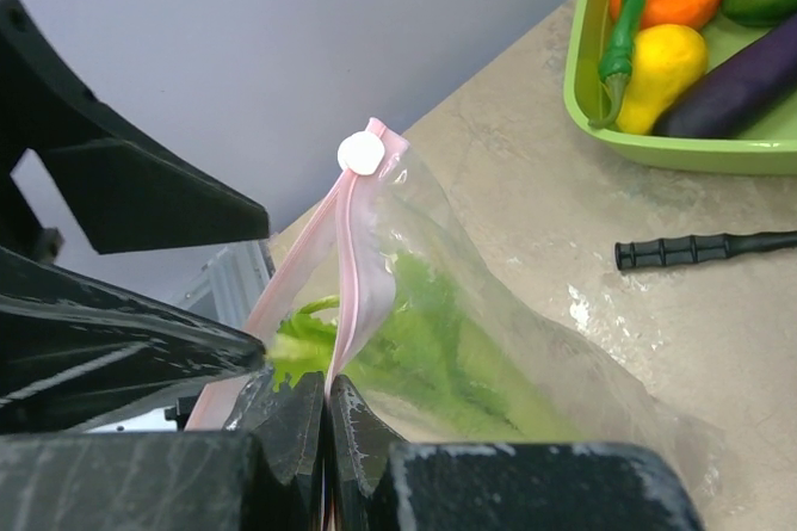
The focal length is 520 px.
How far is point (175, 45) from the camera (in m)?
0.485
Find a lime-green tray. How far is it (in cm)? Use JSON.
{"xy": [784, 148], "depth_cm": 31.6}
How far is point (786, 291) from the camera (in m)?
0.352
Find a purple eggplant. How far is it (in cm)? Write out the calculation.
Pixel: (728, 100)
Endpoints: (734, 53), (773, 107)
Span in the image = sqrt((773 - 734)^2 + (107 - 53)^2) = 67 px
True span: about 4.9 cm
Distance = focal length * true span / span in the image = 520 * 4.9 / 67 = 38.0 cm
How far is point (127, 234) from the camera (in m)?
0.210
